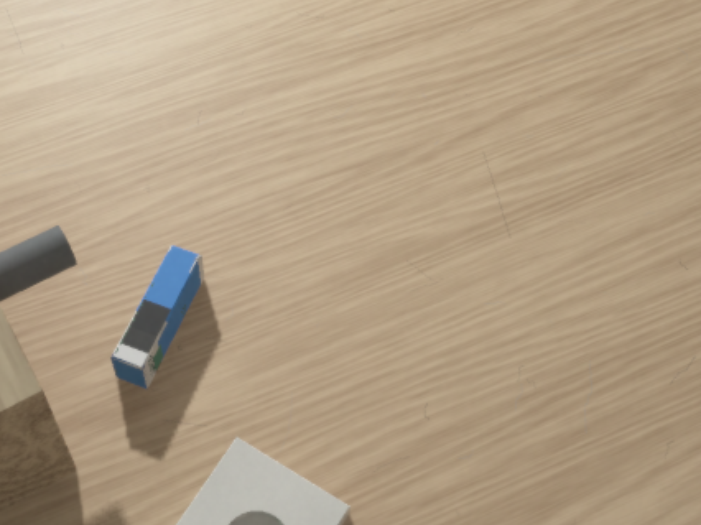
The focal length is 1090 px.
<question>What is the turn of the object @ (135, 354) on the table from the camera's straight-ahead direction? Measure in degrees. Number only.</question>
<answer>15</answer>
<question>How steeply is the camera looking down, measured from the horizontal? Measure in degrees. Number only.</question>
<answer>59</answer>
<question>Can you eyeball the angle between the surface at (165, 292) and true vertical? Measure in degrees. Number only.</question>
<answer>90</answer>
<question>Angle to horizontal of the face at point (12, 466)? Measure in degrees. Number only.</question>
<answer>90</answer>
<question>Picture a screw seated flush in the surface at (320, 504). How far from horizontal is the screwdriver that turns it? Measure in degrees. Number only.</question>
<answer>90</answer>
